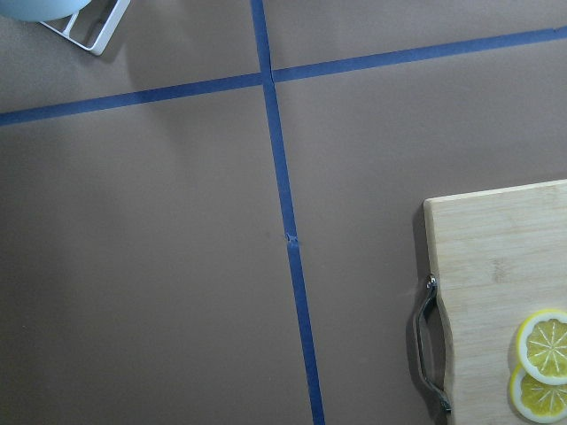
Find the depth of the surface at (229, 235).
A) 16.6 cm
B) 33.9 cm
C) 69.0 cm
B
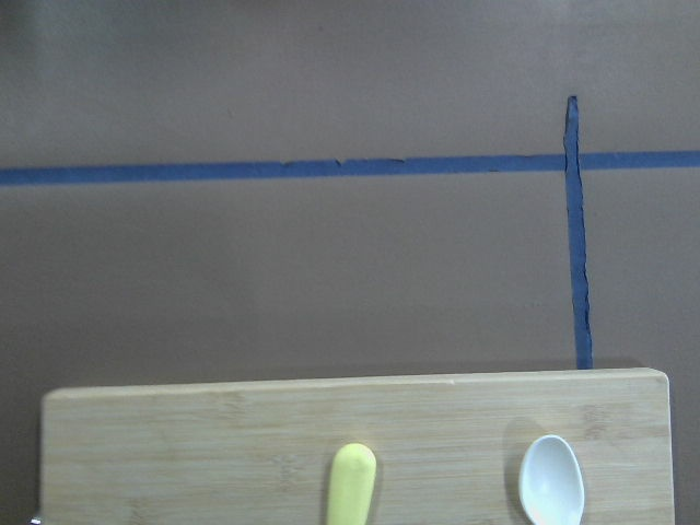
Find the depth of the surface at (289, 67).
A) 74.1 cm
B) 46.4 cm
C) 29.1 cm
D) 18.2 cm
C
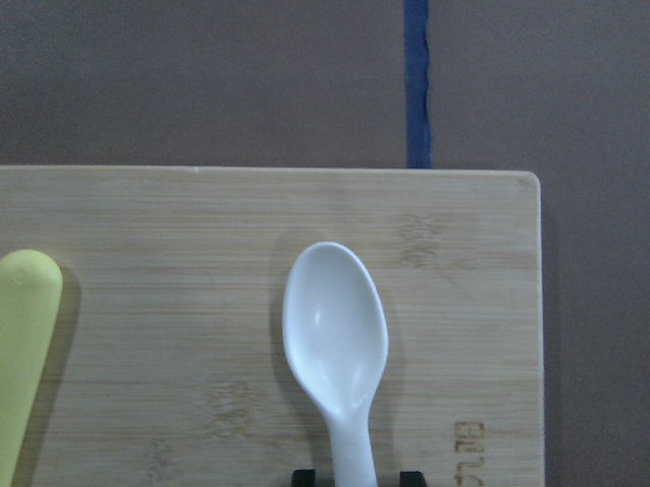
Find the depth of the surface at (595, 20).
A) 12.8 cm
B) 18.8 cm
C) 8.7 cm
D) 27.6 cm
B
